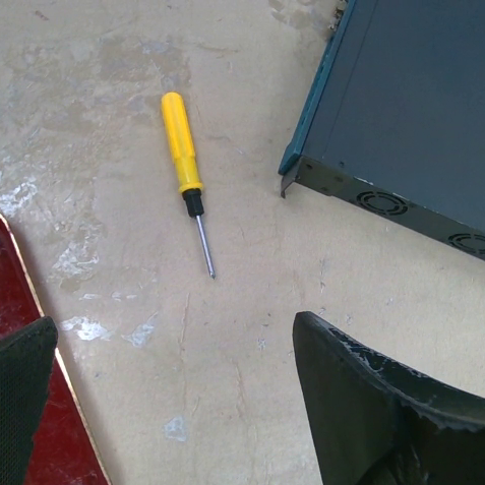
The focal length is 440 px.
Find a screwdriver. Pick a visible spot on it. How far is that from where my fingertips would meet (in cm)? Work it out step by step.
Where the fingertips would meet: pixel (177, 322), depth ~ 14.8 cm
Screwdriver: pixel (180, 142), depth ~ 32.8 cm
Forward = object depth - fingertip depth = 32.8 - 14.8 = 18.0 cm
Right of the fingertips ~ -0.7 cm
Down from the fingertips ~ -10.4 cm
Distance = sqrt(forward**2 + right**2 + down**2) = sqrt(18.0**2 + (-0.7)**2 + (-10.4)**2) = 20.8 cm
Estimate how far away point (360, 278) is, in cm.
34.1
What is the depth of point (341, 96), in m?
0.32
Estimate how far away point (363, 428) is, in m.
0.09
